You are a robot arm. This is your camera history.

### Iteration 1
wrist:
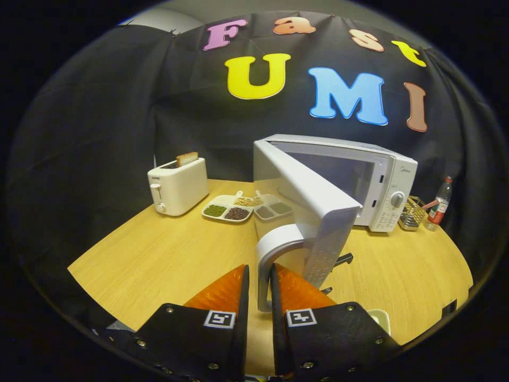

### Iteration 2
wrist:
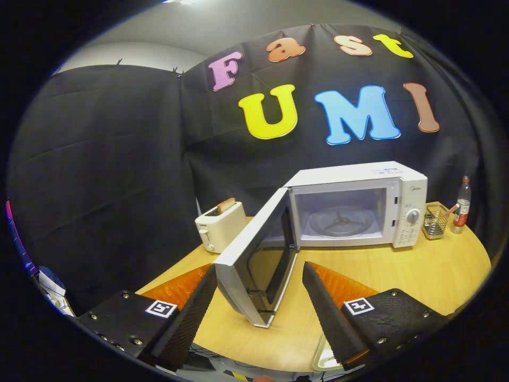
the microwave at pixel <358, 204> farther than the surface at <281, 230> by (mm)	215
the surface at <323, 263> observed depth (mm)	425
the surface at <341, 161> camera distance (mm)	711
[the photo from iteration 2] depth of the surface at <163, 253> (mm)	807
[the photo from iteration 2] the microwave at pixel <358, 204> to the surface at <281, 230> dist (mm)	413
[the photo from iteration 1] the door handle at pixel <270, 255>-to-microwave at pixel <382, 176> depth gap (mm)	218
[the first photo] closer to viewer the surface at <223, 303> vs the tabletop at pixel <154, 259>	surface at <223, 303>
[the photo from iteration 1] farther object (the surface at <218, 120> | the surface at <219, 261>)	surface at <218, 120>
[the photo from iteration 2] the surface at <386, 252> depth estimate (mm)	366
